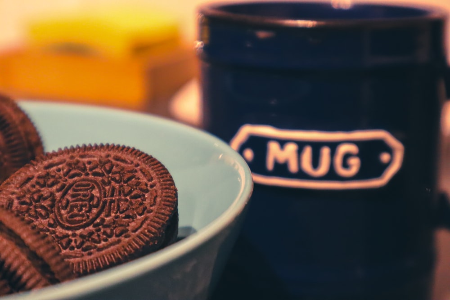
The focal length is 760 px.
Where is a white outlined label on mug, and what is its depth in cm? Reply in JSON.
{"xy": [319, 158], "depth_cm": 23.7}
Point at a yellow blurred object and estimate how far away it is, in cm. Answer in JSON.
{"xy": [105, 32], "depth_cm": 47.6}
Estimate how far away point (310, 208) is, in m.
0.241
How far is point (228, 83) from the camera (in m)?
0.246
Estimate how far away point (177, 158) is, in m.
0.231
